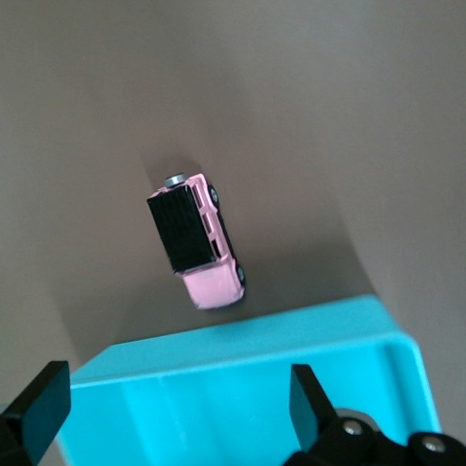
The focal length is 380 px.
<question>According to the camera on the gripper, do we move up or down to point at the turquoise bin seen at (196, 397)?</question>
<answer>Down.</answer>
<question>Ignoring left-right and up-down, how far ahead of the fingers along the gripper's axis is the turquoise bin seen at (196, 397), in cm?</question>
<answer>21.8 cm.</answer>
